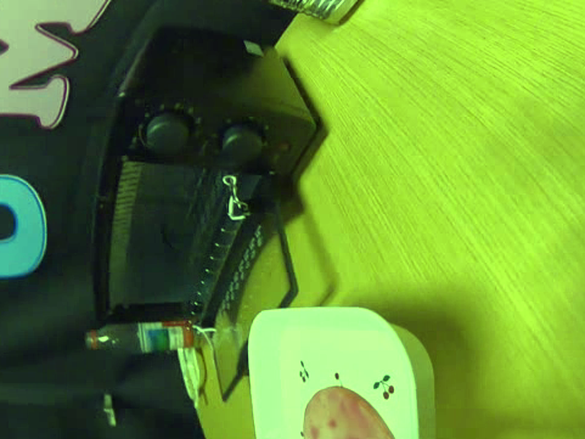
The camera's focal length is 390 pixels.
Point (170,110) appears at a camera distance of 29.8 cm.
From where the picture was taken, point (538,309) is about 16.8 cm away.
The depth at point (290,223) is 39.1 cm.
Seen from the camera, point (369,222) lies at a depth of 29.7 cm.
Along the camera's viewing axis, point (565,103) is 17.3 cm out.
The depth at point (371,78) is 32.0 cm.
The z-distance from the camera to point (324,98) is 37.6 cm.
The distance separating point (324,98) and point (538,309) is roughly 30.0 cm.
